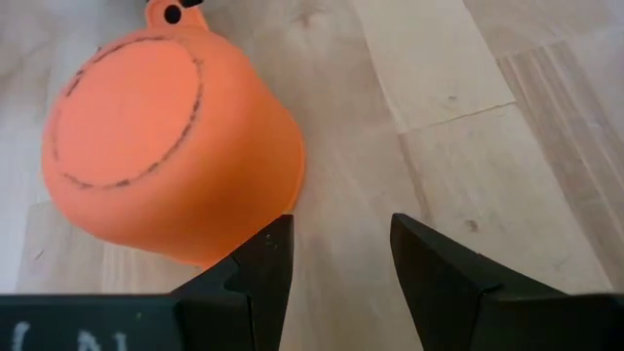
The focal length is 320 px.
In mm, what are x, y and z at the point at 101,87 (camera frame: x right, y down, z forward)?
(-64, -27, 94)

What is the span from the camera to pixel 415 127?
0.417 ft

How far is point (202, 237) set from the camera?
98mm

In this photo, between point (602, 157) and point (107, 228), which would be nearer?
point (107, 228)

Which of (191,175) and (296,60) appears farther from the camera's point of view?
(296,60)

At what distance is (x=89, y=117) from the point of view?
0.299 feet

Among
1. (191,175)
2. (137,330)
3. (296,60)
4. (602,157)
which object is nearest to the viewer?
(137,330)

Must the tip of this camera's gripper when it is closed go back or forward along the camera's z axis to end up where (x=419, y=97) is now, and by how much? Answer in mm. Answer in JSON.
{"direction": "forward", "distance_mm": 22}

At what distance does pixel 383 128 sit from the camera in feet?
0.427

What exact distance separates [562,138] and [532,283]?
0.078 metres

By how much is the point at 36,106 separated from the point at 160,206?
169 mm

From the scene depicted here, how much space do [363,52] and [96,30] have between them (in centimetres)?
17.2

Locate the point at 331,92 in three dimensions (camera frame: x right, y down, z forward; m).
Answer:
(0.007, -0.039, 0.142)

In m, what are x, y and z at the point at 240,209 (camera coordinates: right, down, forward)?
(-0.024, 0.010, 0.100)

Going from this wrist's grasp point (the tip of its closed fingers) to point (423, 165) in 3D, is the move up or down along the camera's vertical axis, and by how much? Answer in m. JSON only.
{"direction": "up", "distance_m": 0.024}

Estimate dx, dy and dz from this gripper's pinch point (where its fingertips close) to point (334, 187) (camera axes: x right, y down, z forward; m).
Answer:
(-0.002, -0.015, 0.017)

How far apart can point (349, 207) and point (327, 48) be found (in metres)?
0.079

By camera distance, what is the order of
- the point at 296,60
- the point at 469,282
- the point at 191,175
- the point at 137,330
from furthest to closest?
the point at 296,60 → the point at 191,175 → the point at 469,282 → the point at 137,330

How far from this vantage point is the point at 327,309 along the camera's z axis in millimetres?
112

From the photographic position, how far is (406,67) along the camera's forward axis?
13.7cm

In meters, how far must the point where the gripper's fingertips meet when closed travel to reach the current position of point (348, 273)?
0.016

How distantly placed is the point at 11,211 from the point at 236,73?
16.0cm

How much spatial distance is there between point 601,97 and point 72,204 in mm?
177

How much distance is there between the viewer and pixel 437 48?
0.137 metres

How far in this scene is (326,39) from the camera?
15.2 centimetres

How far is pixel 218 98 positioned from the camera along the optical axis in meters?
0.087

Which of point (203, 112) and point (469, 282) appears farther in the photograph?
point (203, 112)
